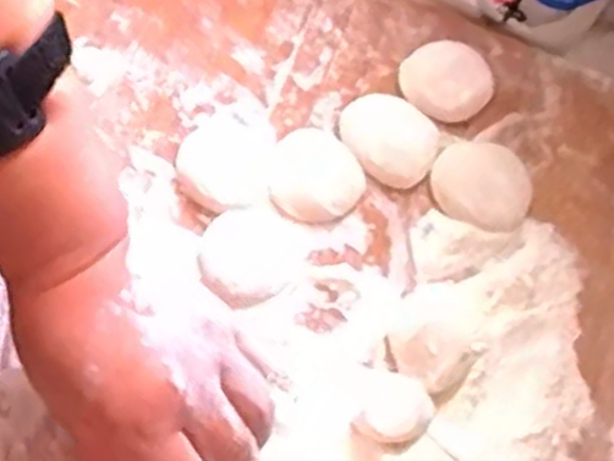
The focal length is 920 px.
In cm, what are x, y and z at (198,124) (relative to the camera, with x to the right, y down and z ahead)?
(-5.8, -5.7, 48.8)

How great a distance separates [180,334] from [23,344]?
2.61 inches

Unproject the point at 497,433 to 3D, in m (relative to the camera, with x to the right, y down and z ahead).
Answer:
(0.090, 0.096, 0.473)

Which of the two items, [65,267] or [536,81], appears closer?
[65,267]

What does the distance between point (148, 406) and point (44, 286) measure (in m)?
0.063

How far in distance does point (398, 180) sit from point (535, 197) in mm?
76

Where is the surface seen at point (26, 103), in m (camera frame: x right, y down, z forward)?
(-0.106, -0.048, 0.336)

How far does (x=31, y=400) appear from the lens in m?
0.445

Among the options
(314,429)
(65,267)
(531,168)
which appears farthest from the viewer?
(531,168)

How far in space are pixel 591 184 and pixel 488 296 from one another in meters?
0.085

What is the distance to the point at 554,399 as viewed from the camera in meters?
0.485

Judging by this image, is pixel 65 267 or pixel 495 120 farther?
pixel 495 120

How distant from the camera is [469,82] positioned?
505 mm

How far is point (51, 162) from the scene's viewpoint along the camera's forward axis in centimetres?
35.4

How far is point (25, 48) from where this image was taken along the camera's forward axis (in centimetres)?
33.3

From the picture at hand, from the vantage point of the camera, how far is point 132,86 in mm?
488

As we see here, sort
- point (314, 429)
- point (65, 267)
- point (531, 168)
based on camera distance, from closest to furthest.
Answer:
point (65, 267), point (314, 429), point (531, 168)

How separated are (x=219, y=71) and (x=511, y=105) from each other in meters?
0.163

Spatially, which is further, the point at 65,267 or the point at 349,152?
the point at 349,152

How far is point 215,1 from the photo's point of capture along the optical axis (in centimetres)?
50.6

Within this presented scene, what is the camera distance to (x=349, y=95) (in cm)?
50.6

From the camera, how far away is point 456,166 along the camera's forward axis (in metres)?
0.502

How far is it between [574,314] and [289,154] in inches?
6.49
